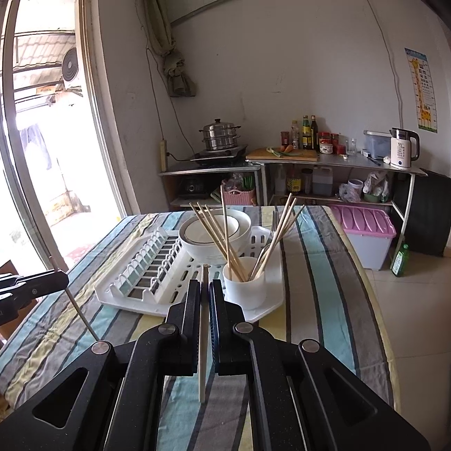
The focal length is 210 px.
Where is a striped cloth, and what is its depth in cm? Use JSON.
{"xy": [329, 306], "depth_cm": 29.7}
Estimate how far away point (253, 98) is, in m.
1.37
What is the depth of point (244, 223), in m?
0.44
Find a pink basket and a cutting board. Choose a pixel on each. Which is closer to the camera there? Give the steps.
Pink basket: pixel (233, 198), depth ≈ 137.2 cm
Cutting board: pixel (260, 154), depth ≈ 124.2 cm
Comparison: 124.2 < 137.2
Closer: cutting board
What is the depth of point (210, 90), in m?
1.46
